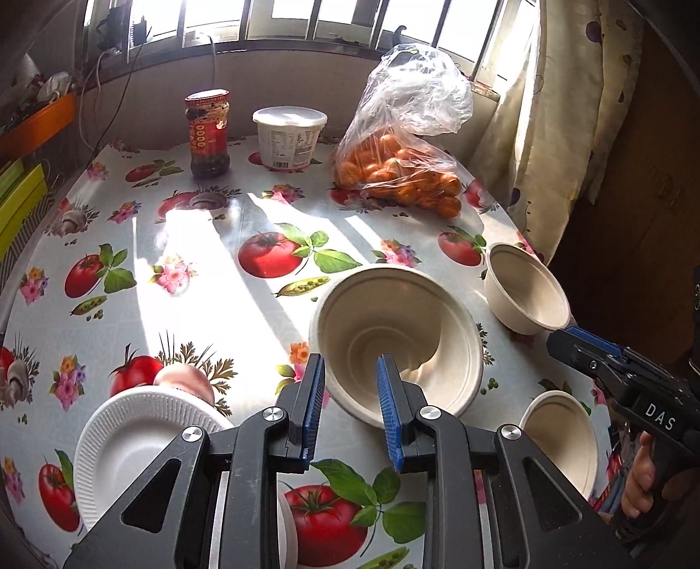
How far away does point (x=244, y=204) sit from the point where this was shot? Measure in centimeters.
31.9
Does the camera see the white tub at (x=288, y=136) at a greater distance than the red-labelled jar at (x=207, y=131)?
yes
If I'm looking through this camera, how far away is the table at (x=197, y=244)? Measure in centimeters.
26.1
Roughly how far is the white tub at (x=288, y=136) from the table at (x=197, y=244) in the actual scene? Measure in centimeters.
20.8
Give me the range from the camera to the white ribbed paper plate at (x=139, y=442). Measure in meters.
0.132
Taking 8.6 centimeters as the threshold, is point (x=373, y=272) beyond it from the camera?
yes
